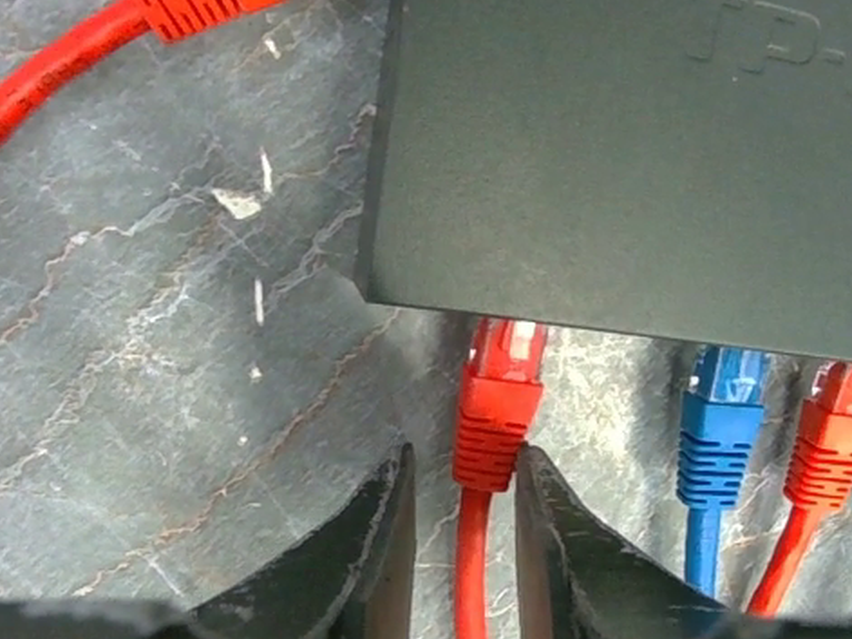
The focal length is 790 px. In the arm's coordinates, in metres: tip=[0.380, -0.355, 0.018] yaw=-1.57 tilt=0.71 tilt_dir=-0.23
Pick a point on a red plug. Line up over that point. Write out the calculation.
Red plug: pixel (503, 388)
Going straight down, the gripper lands at: (465, 465)
Error right in the image ≈ 0.005 m
Error up in the image ≈ 0.016 m
Image right, in the arm's axes = (cos(yaw), sin(yaw)) = (cos(-1.57), sin(-1.57)) = (0.001, -1.000)
Image up, in the arm's axes = (-sin(yaw), cos(yaw)) = (1.000, 0.001)
Move = error right × image right + error up × image up = 0.005 × (0.001, -1.000) + 0.016 × (1.000, 0.001) = (0.016, -0.005) m
Goal = tip + move = (0.380, -0.355) + (0.016, -0.005) = (0.396, -0.360) m
Distance to move = √(0.016² + (-0.005)²) = 0.017 m
Already lined up (within 0.02 m)? 0.017 < 0.02, so yes
